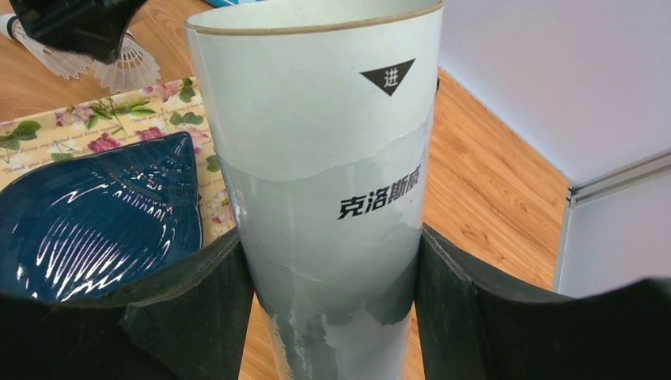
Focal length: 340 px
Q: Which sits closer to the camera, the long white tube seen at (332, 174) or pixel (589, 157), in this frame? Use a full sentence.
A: Between the long white tube seen at (332, 174) and pixel (589, 157), the one closer to the camera is the long white tube seen at (332, 174).
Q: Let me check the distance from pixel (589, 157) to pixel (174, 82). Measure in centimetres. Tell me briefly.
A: distance from pixel (589, 157) to pixel (174, 82) is roughly 73.6cm
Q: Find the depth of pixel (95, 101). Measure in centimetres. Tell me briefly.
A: Measured from the camera, pixel (95, 101) is 35.1cm away.
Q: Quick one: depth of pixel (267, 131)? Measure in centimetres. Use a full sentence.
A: From where the picture was taken, pixel (267, 131) is about 7.3cm away.
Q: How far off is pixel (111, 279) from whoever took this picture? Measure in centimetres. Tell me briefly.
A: The camera is separated from pixel (111, 279) by 28.8cm.
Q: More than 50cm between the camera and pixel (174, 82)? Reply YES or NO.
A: NO
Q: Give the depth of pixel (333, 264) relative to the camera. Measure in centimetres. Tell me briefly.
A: The camera sees pixel (333, 264) at a depth of 9.3cm.
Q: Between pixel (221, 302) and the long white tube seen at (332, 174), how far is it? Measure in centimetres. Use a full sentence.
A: The actual distance between the long white tube seen at (332, 174) and pixel (221, 302) is close to 5.3cm.
